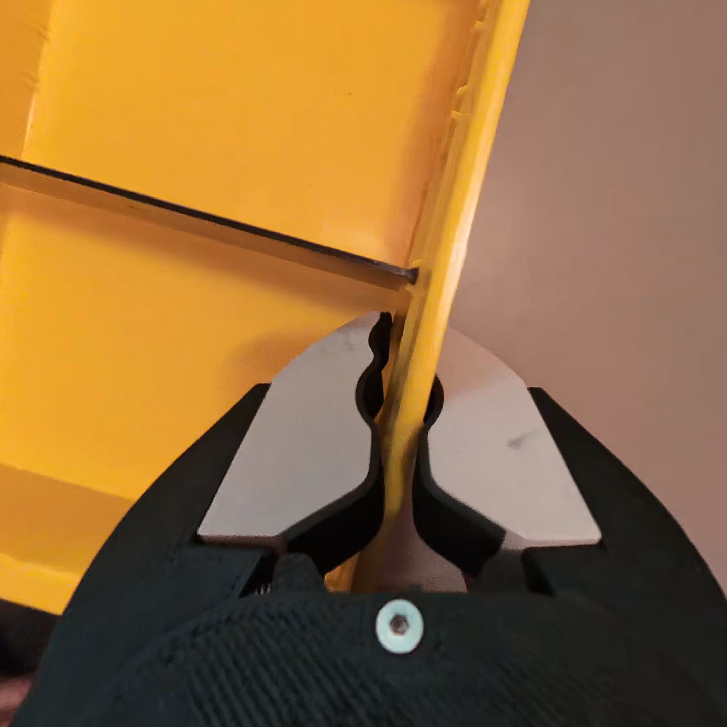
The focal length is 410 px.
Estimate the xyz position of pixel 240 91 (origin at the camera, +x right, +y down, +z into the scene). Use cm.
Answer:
(-5.4, -12.1, 17.8)

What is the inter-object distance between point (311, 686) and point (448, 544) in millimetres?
34

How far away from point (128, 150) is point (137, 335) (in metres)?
0.083

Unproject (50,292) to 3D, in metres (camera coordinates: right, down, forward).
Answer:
(-0.143, -0.034, 0.199)

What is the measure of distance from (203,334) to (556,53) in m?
0.217

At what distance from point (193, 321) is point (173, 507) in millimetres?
136

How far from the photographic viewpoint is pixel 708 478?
8.35 inches

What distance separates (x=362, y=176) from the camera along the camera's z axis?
176mm

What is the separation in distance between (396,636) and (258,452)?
0.134 feet

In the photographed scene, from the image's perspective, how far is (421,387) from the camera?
0.314ft

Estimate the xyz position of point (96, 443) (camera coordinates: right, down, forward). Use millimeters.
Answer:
(-124, 36, 206)

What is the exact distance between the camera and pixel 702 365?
0.664ft

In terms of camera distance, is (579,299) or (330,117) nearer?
(330,117)

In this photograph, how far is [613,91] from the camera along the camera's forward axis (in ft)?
0.603

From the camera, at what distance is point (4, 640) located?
245 millimetres

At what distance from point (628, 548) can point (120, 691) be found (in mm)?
69

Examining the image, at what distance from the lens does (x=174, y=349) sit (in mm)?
196

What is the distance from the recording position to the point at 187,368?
19.7 cm

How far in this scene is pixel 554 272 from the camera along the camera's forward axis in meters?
0.200
